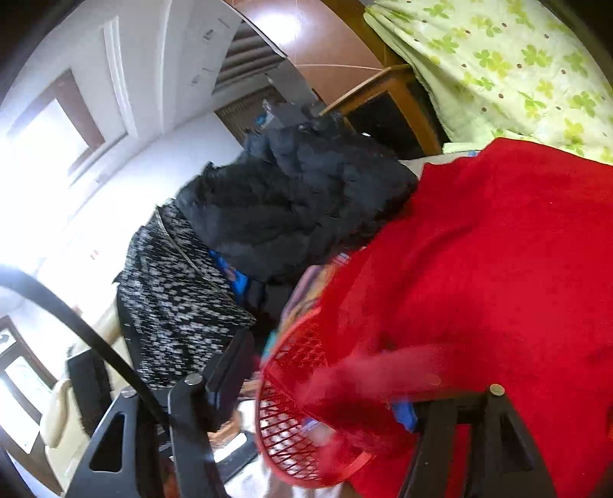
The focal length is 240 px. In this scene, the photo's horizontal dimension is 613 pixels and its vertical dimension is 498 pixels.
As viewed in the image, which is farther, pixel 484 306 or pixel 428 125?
pixel 428 125

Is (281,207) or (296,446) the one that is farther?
(281,207)

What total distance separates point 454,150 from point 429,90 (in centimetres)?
34.5

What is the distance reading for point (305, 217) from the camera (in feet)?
1.913

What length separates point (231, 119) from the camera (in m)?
3.752

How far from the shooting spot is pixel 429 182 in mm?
597

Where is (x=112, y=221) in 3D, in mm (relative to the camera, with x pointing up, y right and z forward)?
(823, -3296, 2853)

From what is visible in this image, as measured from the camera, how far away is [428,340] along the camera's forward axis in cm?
33.0

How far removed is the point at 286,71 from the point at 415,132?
5054mm

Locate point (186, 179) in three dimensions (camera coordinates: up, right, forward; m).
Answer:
(1.560, -2.122, 3.435)

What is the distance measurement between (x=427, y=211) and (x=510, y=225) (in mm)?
226

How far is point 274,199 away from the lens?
624mm

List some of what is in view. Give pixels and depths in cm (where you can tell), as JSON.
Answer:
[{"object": "blurred red fabric scrap", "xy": [364, 379]}, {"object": "basket", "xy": [291, 414], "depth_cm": 31.3}]

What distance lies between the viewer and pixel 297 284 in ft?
1.680

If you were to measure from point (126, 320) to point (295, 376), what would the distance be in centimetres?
62.0

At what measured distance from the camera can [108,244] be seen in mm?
2842

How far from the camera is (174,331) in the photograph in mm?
456

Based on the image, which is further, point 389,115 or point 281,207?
point 389,115
